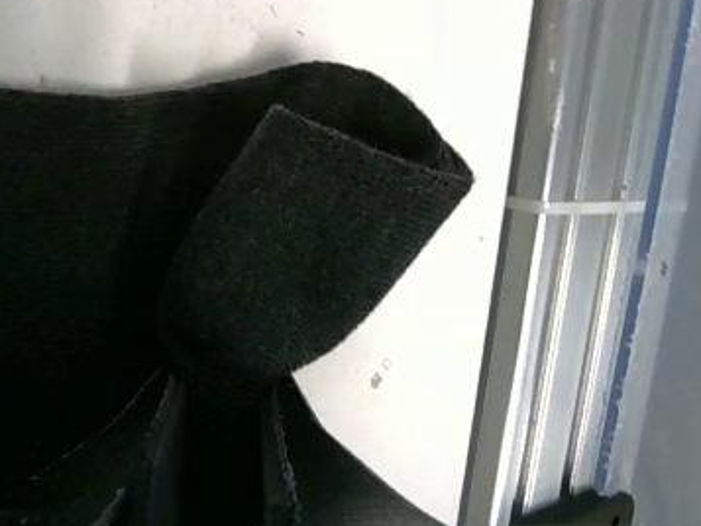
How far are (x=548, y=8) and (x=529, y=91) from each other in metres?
0.023

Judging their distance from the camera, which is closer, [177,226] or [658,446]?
[177,226]

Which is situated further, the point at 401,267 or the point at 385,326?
the point at 385,326

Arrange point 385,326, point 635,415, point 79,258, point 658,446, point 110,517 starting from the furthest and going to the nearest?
point 658,446
point 635,415
point 385,326
point 79,258
point 110,517

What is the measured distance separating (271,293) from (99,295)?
0.103 feet

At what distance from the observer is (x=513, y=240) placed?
234mm

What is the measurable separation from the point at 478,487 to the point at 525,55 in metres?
0.130

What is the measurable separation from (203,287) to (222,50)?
0.159ft

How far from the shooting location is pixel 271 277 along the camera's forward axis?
0.437 feet

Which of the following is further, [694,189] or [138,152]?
[694,189]

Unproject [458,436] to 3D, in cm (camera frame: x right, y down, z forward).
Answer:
(3.1, 5.2, 23.1)

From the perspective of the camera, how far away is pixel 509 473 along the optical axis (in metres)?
0.252

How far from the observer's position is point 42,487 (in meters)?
0.082

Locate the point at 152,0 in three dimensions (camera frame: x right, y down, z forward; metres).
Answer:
(-0.036, -0.047, 0.136)

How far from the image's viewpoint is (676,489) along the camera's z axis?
1.166 feet

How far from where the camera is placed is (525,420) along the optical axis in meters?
0.253

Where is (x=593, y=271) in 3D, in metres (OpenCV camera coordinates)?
(0.080, 0.003, 0.266)

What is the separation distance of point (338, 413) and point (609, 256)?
0.125 meters

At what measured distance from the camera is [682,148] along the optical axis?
0.935 feet

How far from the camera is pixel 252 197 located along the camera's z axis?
0.431 feet

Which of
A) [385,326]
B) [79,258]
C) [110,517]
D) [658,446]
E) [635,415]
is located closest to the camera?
[110,517]

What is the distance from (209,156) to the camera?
0.142 m

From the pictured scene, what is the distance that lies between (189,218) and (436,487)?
12.7 centimetres
